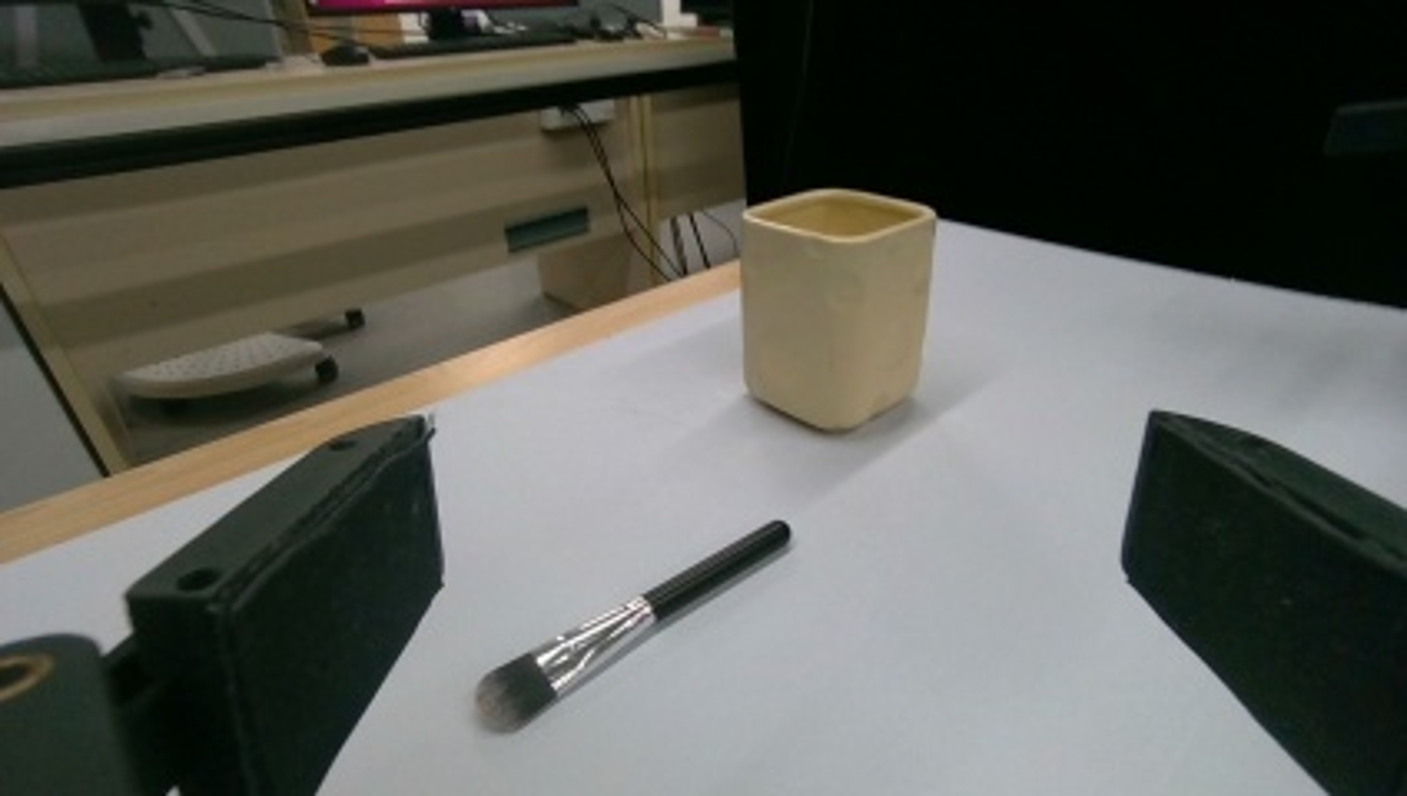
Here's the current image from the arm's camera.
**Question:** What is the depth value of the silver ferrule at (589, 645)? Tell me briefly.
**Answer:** Close to 26.3 cm.

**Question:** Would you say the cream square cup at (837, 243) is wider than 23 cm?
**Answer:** Nope.

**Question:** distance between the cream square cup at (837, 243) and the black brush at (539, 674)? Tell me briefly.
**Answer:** Just about 22.1 cm.

